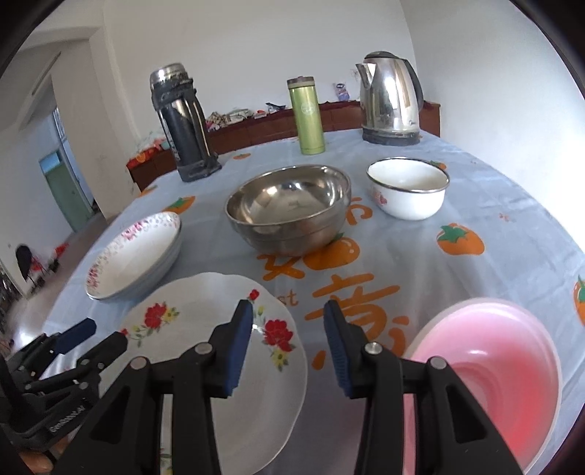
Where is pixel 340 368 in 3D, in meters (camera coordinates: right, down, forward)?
(0.021, 0.045, 0.075)

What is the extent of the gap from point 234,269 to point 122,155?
134.69 inches

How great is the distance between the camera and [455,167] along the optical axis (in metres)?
0.32

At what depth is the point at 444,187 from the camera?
18.7 cm

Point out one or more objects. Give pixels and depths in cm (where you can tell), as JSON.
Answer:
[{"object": "white enamel bowl", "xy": [408, 188]}, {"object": "steel bowl", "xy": [289, 208], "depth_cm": 24.3}, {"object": "pink bowl", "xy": [490, 380]}]

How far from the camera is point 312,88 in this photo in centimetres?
39.4

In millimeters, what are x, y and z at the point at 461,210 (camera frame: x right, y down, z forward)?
(232, -53, 225)

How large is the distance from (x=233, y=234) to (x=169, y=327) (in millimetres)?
149

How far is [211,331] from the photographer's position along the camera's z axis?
17.4 centimetres

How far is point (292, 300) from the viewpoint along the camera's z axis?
0.610 feet

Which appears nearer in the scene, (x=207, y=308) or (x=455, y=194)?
(x=207, y=308)

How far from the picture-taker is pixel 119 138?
2202 millimetres

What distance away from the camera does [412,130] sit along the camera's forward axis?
42.6cm

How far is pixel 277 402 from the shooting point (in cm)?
10.5

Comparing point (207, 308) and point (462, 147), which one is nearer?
point (207, 308)

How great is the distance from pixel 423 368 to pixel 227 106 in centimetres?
273.4

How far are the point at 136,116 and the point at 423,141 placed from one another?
3189 mm

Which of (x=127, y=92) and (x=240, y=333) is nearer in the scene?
(x=240, y=333)
